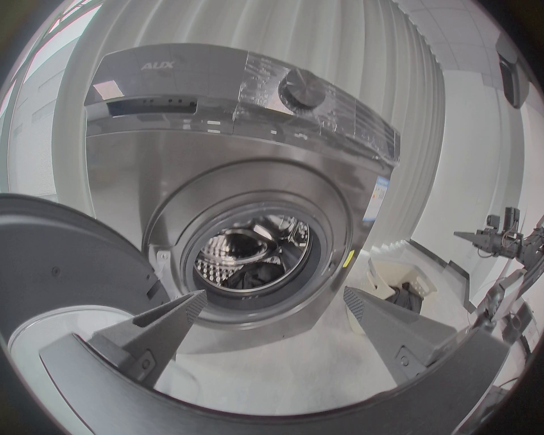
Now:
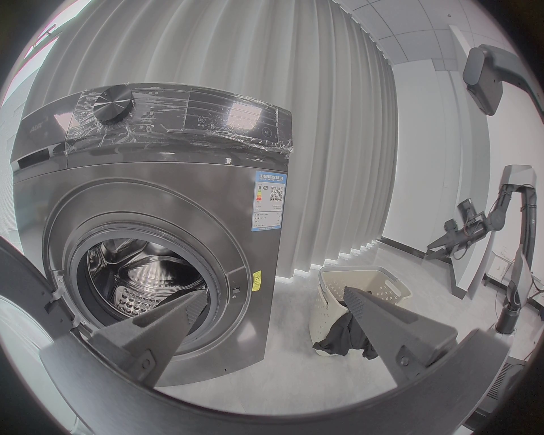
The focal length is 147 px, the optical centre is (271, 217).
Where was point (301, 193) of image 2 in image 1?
hidden
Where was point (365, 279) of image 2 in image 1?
[401, 272]
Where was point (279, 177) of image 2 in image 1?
[386, 182]
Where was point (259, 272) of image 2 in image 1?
[352, 252]
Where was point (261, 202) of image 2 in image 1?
[373, 199]
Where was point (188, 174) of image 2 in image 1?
[345, 172]
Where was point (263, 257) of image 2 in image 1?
[359, 240]
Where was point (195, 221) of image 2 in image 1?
[336, 207]
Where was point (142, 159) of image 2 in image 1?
[320, 151]
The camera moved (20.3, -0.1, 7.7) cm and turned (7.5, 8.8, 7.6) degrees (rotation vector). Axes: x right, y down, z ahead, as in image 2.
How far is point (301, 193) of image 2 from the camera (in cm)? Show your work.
Same point in image 1: hidden, so can't triangulate
Depth ≈ 86.7 cm
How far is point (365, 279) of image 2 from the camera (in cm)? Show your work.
Same point in image 1: (401, 272)
Lens distortion: too large to triangulate
Depth ≈ 63.6 cm
